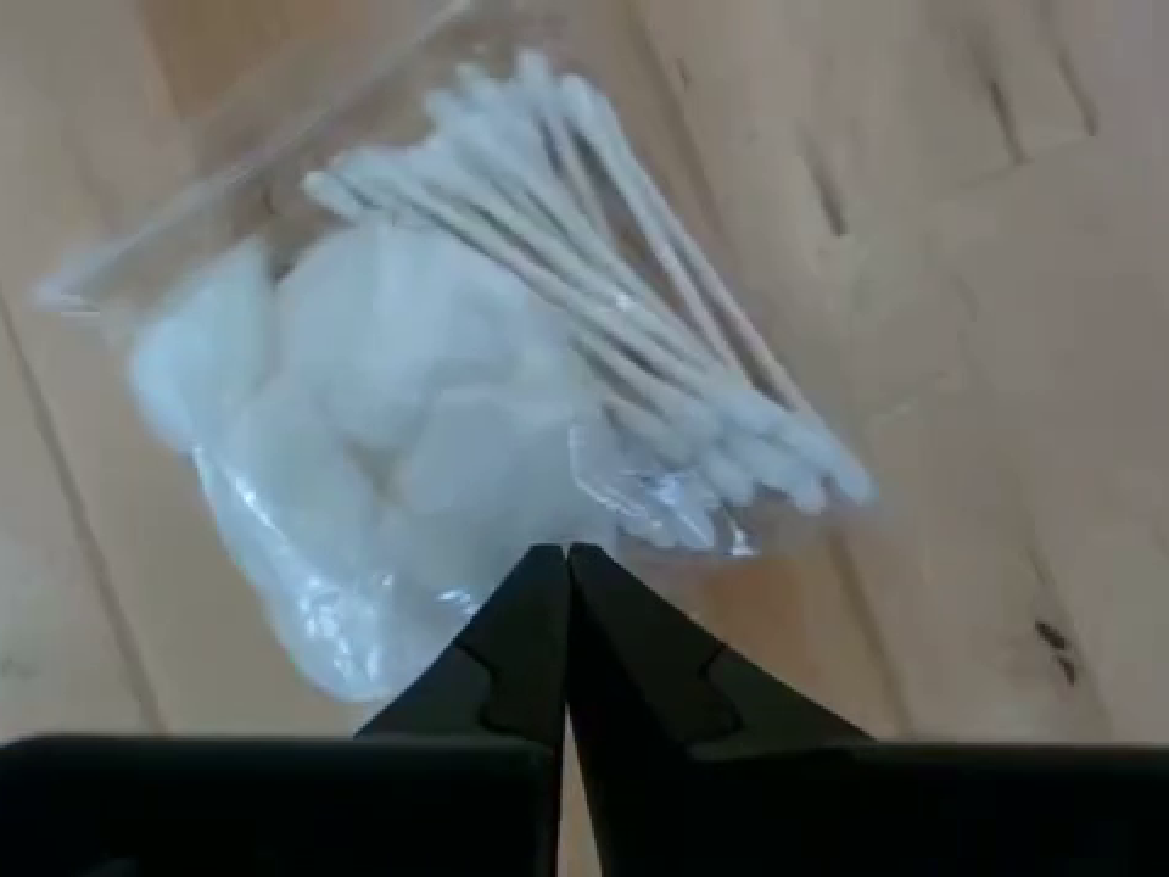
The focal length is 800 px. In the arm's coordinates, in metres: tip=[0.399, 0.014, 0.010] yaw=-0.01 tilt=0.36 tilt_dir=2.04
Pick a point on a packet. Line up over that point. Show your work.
Packet: pixel (537, 517)
Going straight down, the gripper lands at: (575, 551)
Gap right in the image ≈ -0.005 m
Gap up in the image ≈ 0.007 m
Image right, in the arm's axes = (cos(yaw), sin(yaw)) = (cos(-0.01), sin(-0.01)) = (1.000, -0.010)
Image up, in the arm's axes = (-sin(yaw), cos(yaw)) = (0.010, 1.000)
Move = gap right * image right + gap up * image up = -0.005 * (1.000, -0.010) + 0.007 * (0.010, 1.000) = (-0.005, 0.007) m
Target = tip + move = (0.399, 0.014) + (-0.005, 0.007) = (0.394, 0.021) m
Distance to move = sqrt((-0.005)^2 + 0.007^2) = 0.009 m
Lined up before moving (within 0.02 m)? 0.009 < 0.02, so yes
